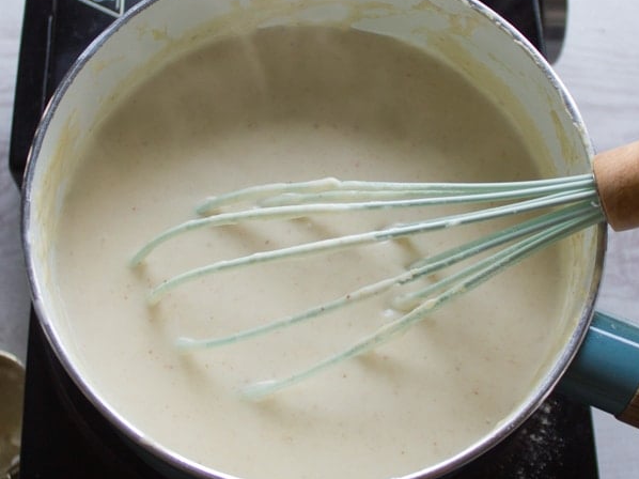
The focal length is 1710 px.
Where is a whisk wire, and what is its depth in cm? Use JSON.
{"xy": [348, 238], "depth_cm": 53.7}
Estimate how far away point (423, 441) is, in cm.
55.8
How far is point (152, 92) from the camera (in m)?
0.620
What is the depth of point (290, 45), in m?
0.636
